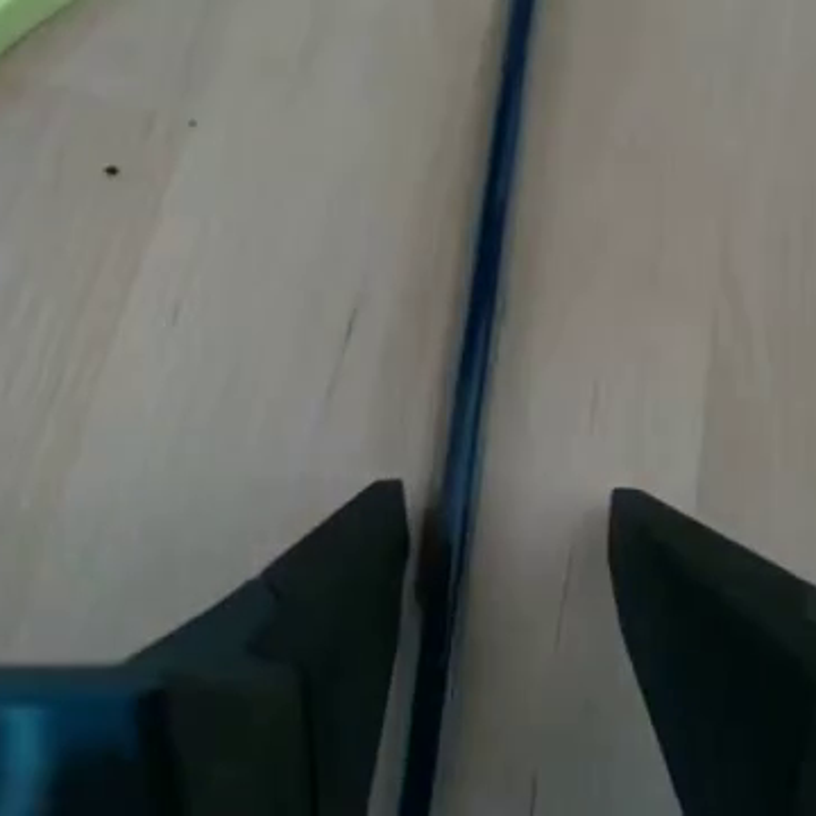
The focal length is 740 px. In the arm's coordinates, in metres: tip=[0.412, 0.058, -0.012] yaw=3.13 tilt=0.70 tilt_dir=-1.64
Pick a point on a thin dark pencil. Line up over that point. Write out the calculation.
Thin dark pencil: pixel (477, 386)
Going straight down, the gripper lands at: (503, 532)
Offset right in the image ≈ -0.004 m
Offset up in the image ≈ 0.022 m
Image right, in the arm's axes = (cos(yaw), sin(yaw)) = (cos(3.13), sin(3.13)) = (-1.000, 0.012)
Image up, in the arm's axes = (-sin(yaw), cos(yaw)) = (-0.012, -1.000)
Move = offset right × image right + offset up × image up = -0.004 × (-1.000, 0.012) + 0.022 × (-0.012, -1.000) = (0.004, -0.022) m
New position = tip + move = (0.412, 0.058) + (0.004, -0.022) = (0.416, 0.036) m
Distance to move = √(0.004² + (-0.022)²) = 0.022 m
Lined up to begin with (within 0.02 m)? 0.022 ≥ 0.02, so no
